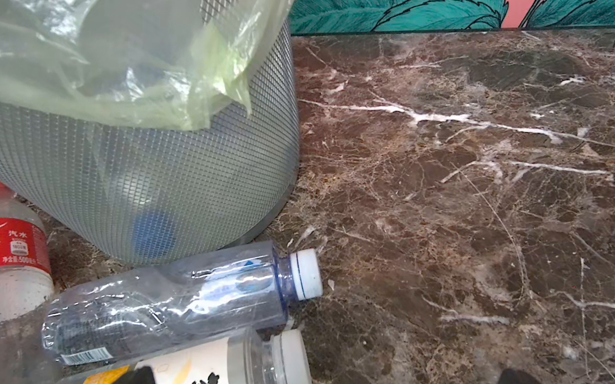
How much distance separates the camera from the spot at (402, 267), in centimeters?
around 28 centimeters
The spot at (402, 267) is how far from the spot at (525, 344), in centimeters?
around 10 centimeters
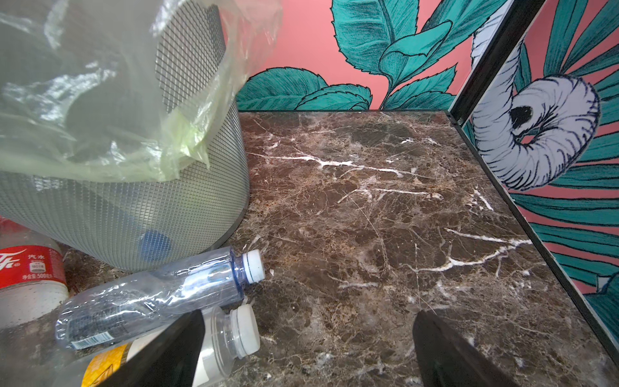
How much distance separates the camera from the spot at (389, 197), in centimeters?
around 34 centimeters
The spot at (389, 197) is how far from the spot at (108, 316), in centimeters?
around 36 centimeters
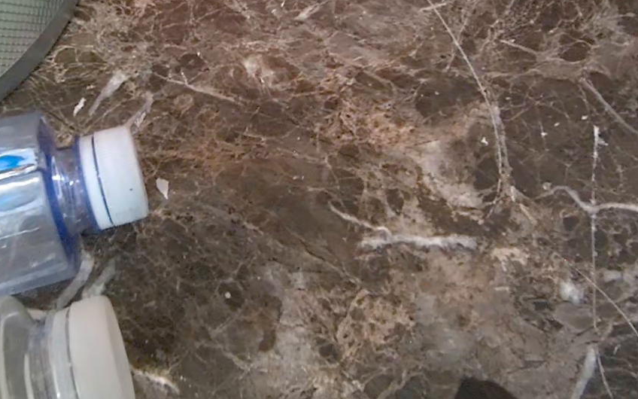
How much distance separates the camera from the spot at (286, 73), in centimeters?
around 23 centimeters
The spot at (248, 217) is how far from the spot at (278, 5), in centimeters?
around 10 centimeters
